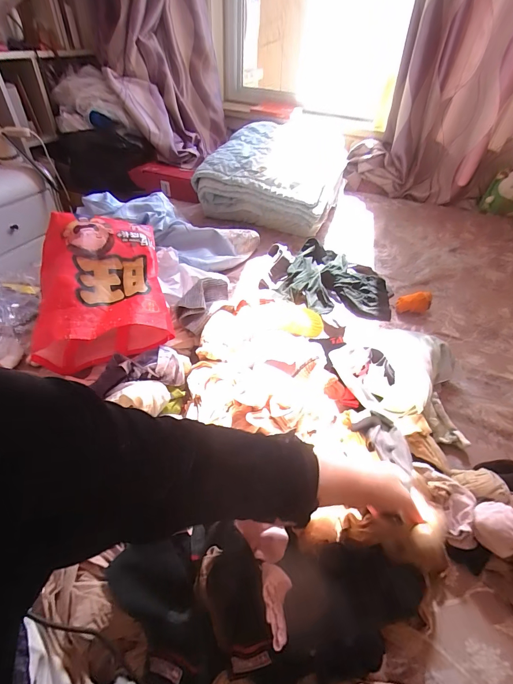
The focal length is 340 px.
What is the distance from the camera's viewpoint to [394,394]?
2.046ft

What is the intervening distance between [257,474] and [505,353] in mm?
777

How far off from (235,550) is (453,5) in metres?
1.570

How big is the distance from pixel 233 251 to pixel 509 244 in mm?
1000

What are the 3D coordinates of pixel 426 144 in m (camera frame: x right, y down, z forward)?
(0.674, -0.782, 1.329)

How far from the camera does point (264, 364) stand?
2.073 feet

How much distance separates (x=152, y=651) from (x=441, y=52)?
1.703m

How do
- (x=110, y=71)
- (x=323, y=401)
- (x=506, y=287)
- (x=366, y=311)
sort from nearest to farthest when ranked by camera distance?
1. (x=323, y=401)
2. (x=366, y=311)
3. (x=506, y=287)
4. (x=110, y=71)

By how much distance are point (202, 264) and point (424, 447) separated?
2.301 feet

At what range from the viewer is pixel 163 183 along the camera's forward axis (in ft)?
4.362

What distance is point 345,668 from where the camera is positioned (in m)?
0.367

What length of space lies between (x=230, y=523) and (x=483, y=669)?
353 mm

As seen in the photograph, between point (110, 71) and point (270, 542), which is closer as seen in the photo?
point (270, 542)

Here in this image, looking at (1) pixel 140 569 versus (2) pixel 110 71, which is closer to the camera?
(1) pixel 140 569

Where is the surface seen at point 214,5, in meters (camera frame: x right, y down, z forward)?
(-0.146, -1.169, 1.165)

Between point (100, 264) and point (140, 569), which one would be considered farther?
point (100, 264)

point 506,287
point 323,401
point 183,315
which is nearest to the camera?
point 323,401

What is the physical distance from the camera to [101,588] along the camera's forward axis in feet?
1.276

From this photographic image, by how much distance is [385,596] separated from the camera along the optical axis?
1.283ft

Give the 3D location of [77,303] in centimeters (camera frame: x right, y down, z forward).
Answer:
(-33.8, -7.3, 63.2)

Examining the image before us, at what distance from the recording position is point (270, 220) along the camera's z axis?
3.876ft

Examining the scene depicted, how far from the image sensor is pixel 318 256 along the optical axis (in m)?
1.003

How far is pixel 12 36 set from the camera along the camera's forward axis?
4.040 ft
